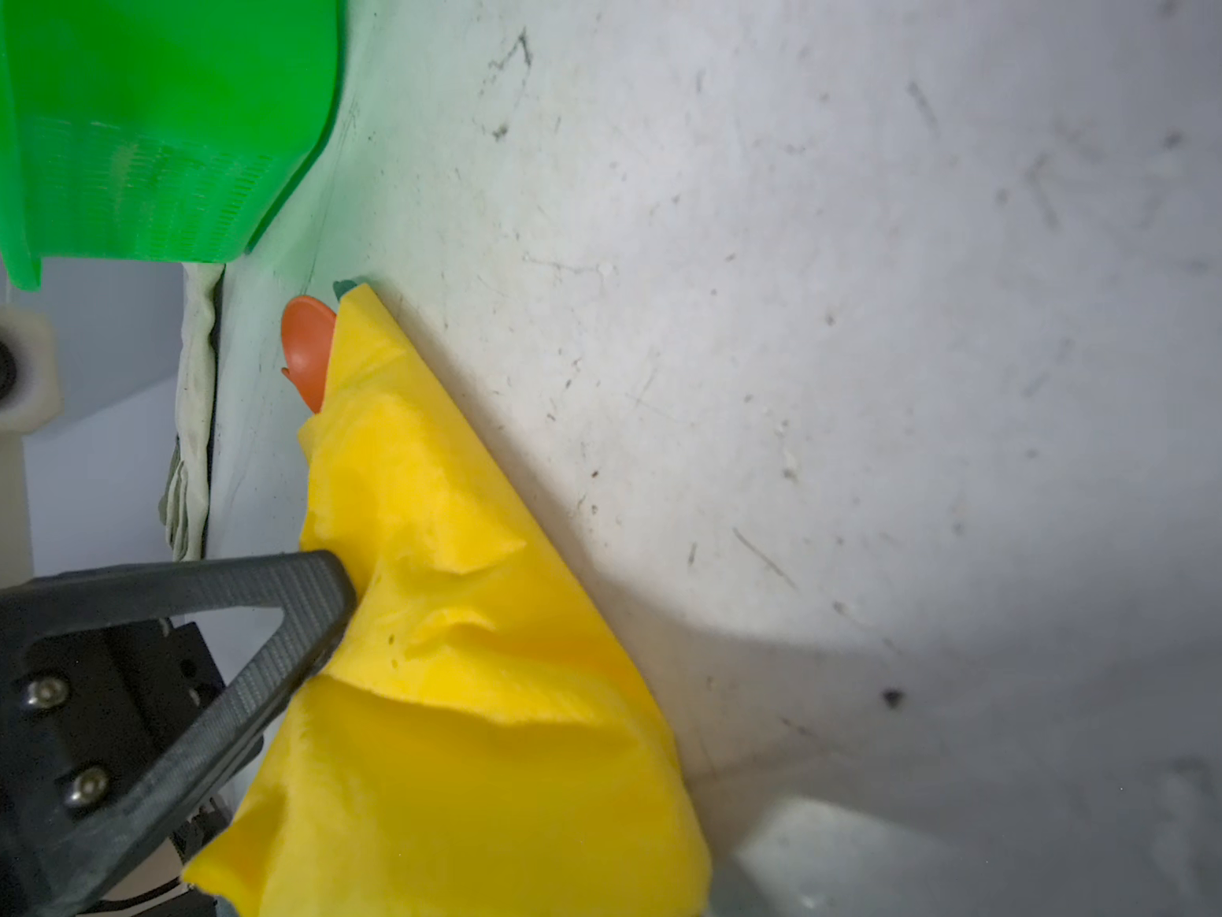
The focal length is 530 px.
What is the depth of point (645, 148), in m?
0.097
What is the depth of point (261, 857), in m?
0.101
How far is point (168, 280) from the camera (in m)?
0.547
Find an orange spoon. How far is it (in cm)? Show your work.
Location: (305, 317)
Edge pixels: (297, 391), (312, 297)
Apparent size = sqrt((312 - 297)^2 + (391 - 297)^2) = 95 px
Physical size: about 2.9 cm
Distance = focal length * physical size / apparent size = 530 * 2.9 / 95 = 16.2 cm
